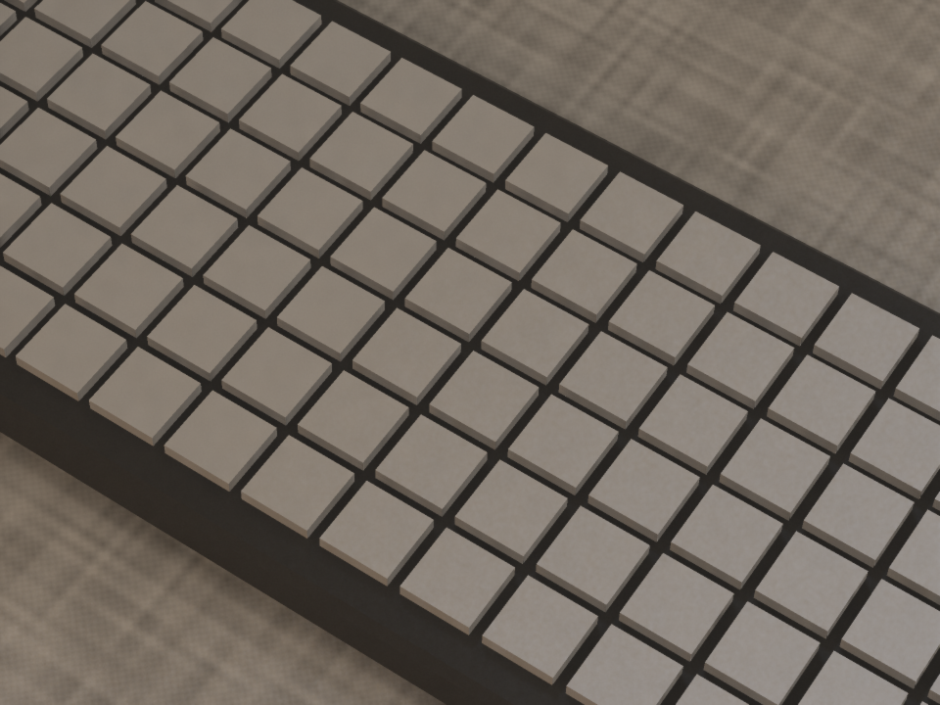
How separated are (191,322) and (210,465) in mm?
35

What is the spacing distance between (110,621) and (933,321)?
0.180 m

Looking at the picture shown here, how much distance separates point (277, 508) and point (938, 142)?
182 mm

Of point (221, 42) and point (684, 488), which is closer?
point (684, 488)

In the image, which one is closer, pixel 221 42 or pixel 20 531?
pixel 20 531

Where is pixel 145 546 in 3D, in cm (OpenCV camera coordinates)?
(-6.5, 3.9, 52.1)

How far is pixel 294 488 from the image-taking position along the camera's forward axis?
510mm

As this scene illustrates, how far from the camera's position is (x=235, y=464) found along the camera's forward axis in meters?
0.512

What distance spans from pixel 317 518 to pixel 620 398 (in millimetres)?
67

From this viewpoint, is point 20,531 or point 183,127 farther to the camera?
point 183,127

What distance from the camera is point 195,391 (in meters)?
0.523

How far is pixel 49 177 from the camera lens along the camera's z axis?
55.3cm

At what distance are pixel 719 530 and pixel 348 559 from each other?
73 millimetres

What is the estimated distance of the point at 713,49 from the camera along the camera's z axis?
1.969ft

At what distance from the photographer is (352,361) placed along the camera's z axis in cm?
53.1

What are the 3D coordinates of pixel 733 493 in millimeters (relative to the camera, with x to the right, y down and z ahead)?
(53, 28, 515)

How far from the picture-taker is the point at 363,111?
22.36 inches

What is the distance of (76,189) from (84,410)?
0.055 m

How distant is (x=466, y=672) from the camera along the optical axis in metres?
0.491

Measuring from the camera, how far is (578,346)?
0.534m

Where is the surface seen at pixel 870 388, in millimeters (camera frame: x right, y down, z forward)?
(82, 7, 530)
